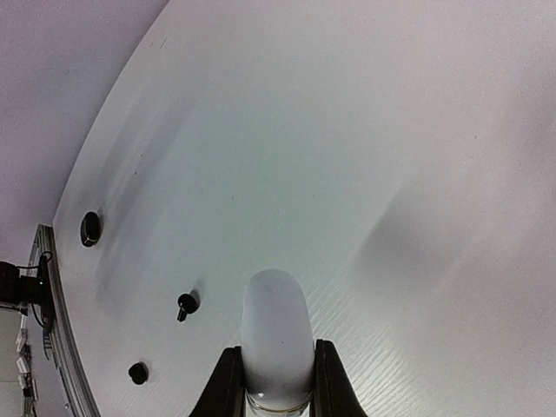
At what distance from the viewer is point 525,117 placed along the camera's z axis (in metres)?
0.132

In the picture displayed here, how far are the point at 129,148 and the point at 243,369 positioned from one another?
0.417 metres

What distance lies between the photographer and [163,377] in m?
0.260

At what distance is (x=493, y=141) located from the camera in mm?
143

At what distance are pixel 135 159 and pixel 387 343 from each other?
1.263 feet

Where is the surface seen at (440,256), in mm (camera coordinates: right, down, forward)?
(96, 27, 150)

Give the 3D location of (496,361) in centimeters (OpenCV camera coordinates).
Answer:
(12.2, 8.3, 11.6)

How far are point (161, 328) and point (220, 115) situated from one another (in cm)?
22.9

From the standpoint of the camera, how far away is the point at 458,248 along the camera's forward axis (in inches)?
5.74

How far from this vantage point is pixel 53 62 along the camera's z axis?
467mm

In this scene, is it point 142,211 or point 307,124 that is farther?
point 142,211

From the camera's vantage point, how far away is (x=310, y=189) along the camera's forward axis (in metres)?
0.213

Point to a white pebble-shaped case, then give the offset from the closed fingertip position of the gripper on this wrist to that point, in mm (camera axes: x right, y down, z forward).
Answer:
(278, 334), offset (3, -16, -12)

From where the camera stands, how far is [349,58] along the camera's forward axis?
8.60 inches

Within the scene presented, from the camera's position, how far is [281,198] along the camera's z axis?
8.90 inches

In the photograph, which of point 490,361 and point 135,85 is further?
point 135,85

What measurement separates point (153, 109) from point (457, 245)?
413mm

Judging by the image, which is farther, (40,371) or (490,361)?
(40,371)
